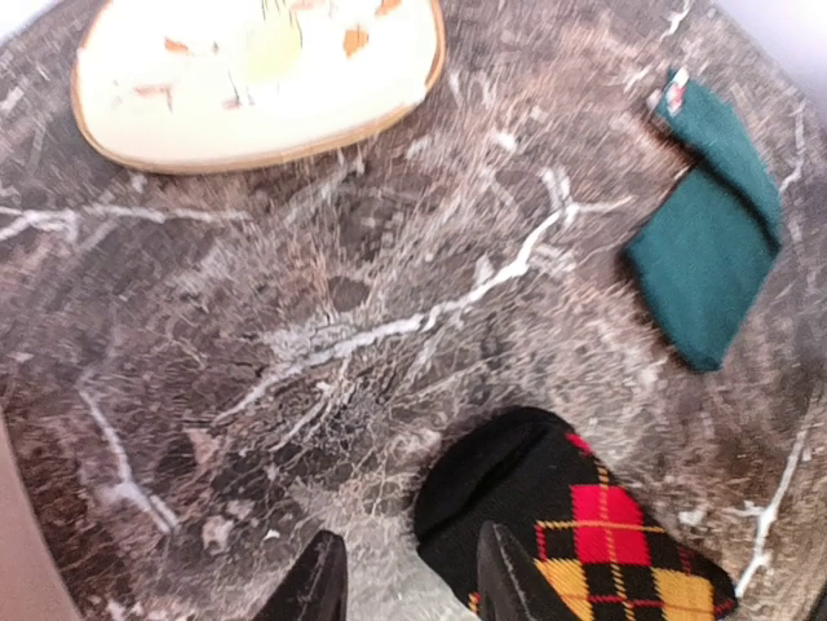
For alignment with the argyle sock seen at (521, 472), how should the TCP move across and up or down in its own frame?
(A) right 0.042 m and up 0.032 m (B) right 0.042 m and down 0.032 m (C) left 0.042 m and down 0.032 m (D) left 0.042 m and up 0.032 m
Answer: B
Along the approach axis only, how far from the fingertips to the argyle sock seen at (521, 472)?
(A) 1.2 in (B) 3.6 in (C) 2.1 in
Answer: C
